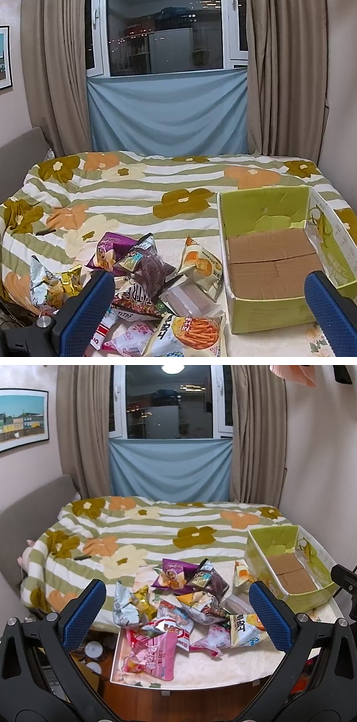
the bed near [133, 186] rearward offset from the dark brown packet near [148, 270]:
0.779m.
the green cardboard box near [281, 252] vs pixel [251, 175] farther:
Pixel [251, 175].
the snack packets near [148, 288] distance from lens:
0.398m.
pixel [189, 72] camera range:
1.504m.
